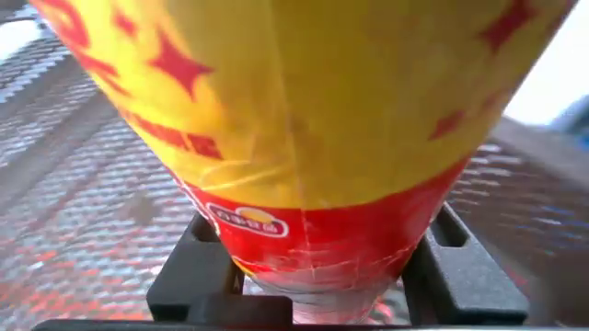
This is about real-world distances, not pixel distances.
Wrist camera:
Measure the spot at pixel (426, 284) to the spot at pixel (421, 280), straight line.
around 3 mm

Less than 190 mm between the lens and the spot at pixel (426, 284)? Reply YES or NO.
YES

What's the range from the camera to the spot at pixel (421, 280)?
around 83 mm

